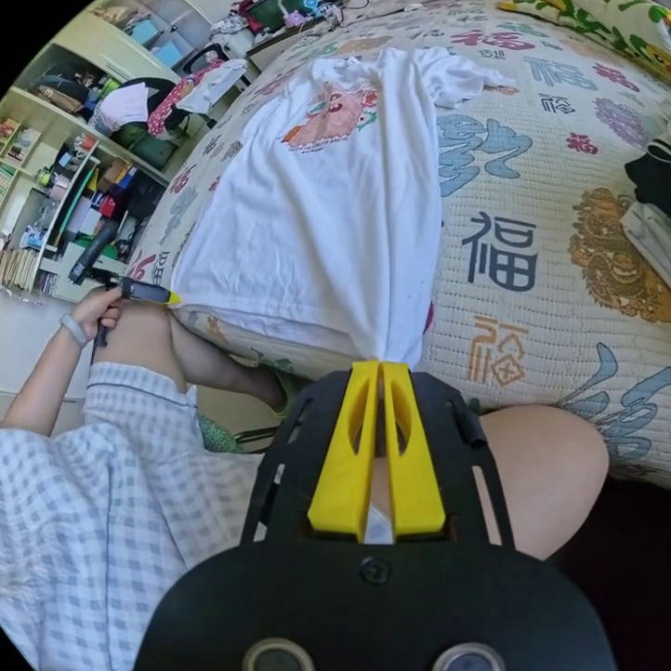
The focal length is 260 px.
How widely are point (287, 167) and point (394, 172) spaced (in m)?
0.203

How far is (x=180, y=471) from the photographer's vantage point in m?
0.266

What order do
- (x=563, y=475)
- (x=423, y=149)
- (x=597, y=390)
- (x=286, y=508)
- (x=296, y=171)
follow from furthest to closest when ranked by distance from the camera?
(x=296, y=171)
(x=423, y=149)
(x=597, y=390)
(x=563, y=475)
(x=286, y=508)

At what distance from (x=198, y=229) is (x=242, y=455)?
1.420 feet

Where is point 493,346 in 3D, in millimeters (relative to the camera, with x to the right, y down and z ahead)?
(158, 7, 233)

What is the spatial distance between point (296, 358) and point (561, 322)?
34.2cm

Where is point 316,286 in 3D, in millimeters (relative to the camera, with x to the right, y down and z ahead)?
(-24, -60, 324)

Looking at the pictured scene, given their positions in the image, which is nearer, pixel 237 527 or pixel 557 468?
pixel 557 468

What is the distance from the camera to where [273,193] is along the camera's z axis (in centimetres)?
40.4

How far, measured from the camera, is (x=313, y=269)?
32.8 cm

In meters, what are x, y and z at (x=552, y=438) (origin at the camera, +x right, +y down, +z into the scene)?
(0.176, 0.080, 0.154)

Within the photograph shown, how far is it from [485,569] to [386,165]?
383 mm

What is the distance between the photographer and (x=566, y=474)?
0.419ft

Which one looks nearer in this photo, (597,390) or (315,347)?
(597,390)

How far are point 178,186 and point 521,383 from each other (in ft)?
3.348

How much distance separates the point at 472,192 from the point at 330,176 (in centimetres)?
20.2

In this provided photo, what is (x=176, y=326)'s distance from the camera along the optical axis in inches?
22.13

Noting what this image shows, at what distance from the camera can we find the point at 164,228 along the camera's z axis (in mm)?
660

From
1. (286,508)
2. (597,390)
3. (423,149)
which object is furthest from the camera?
(423,149)

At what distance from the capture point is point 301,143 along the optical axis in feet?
1.380

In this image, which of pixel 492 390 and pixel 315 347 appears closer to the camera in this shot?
pixel 492 390

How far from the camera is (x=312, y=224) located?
33.5 centimetres

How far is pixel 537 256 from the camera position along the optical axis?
0.727ft
